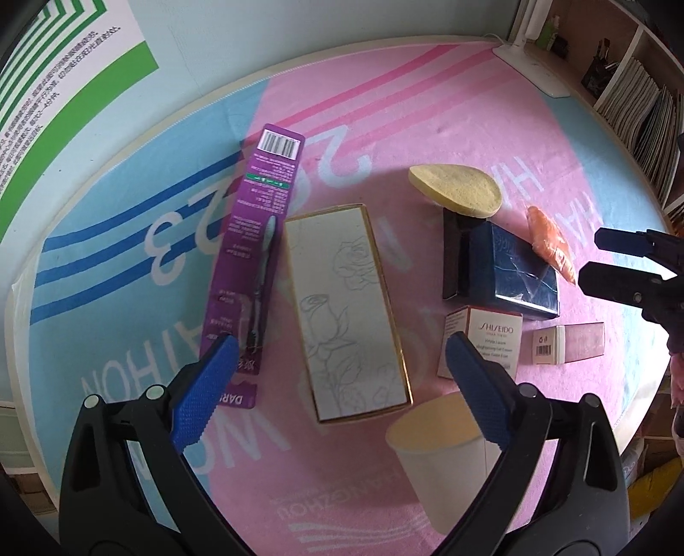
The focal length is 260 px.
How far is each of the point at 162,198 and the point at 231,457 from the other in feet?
0.765

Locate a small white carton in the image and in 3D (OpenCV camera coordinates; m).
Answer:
[492,342], at (0.081, 0.038, 0.124)

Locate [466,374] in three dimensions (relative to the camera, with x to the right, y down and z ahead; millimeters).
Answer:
(48, 40, 89)

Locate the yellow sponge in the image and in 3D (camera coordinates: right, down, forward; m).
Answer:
[455, 190], at (0.078, -0.055, 0.165)

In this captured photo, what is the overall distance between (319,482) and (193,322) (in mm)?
145

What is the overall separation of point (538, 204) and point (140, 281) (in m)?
0.374

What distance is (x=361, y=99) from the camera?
0.241m

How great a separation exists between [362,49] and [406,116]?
0.577ft

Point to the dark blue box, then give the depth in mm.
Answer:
[517, 274], 137 mm

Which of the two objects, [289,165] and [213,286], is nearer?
[213,286]

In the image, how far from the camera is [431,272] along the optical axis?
181 mm

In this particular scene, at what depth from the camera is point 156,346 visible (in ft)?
0.544

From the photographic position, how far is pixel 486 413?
0.230 ft

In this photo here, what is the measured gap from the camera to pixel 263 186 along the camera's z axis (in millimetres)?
184

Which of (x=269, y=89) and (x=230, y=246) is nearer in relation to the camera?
(x=230, y=246)

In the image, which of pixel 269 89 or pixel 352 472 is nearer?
pixel 352 472

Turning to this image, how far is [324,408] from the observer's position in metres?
0.111

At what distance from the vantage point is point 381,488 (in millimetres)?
135

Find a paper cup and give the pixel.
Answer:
(445, 449)

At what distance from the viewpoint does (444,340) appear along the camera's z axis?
0.534 ft

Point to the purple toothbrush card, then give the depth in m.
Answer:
(252, 252), 0.168 m

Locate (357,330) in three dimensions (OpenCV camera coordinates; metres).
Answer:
(0.007, 0.027, 0.121)
